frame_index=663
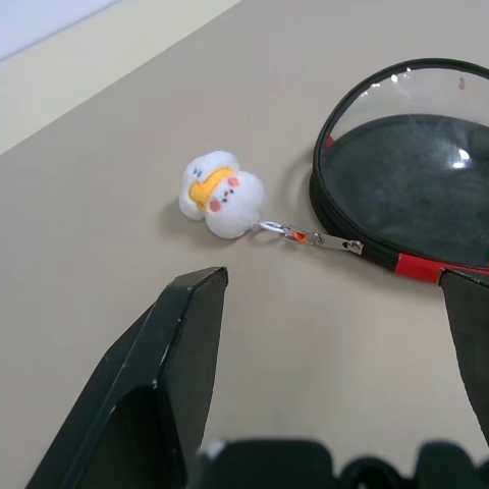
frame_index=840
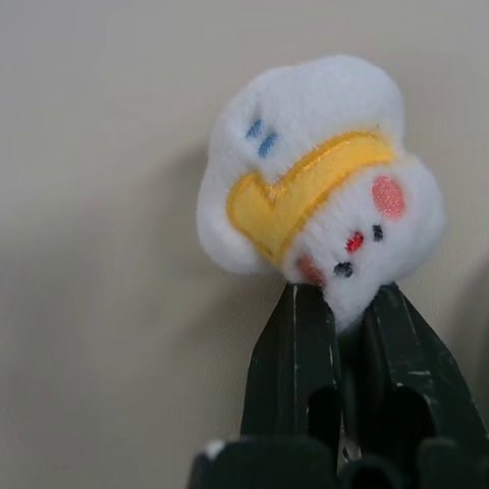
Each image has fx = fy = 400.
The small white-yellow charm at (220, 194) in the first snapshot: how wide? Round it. About 6 cm, judging by the image.
